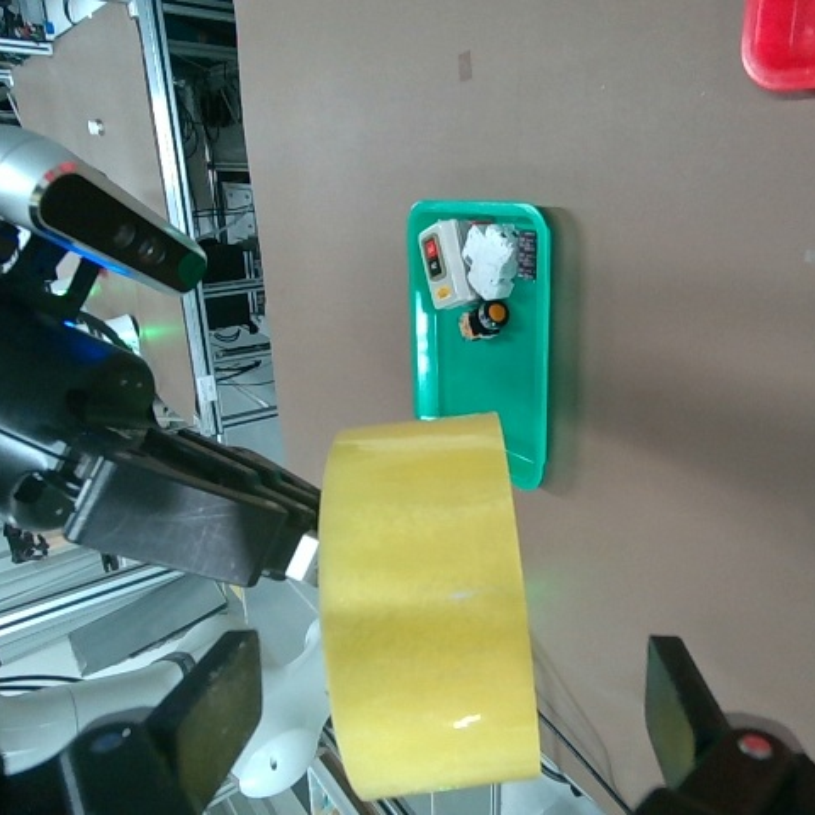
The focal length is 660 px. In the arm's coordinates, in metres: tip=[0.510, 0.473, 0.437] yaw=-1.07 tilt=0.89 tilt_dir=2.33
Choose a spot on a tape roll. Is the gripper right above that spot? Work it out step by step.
Tape roll: pixel (421, 603)
Spot straight below the gripper: (460, 649)
Gap right in the picture ≈ -0.003 m
Gap up in the picture ≈ 0.016 m
Picture right, in the arm's axes = (cos(yaw), sin(yaw)) = (cos(-1.07), sin(-1.07)) = (0.480, -0.877)
Picture up, in the arm's axes = (-sin(yaw), cos(yaw)) = (0.877, 0.480)
Move = gap right * picture right + gap up * picture up = -0.003 * (0.480, -0.877) + 0.016 * (0.877, 0.480) = (0.013, 0.010) m
Goal = tip + move = (0.510, 0.473) + (0.013, 0.010) = (0.523, 0.483) m
Distance to move = sqrt(0.013^2 + 0.010^2) = 0.016 m
Lined up (within 0.02 m)? 0.016 < 0.02, so yes
